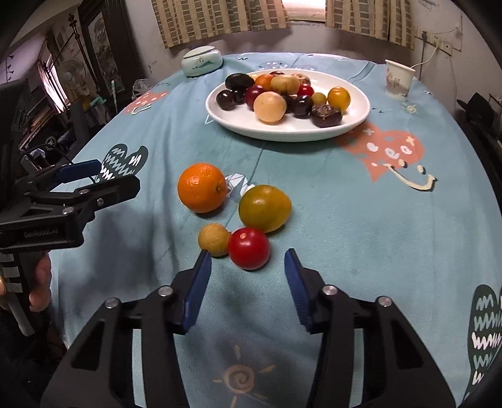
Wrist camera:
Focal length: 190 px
Operator: Find the pale lidded ceramic jar in the camera frame (x right, y down, z forward) and report its coordinates in centimetres.
Robot: (-14.1, -43.7, 45.6)
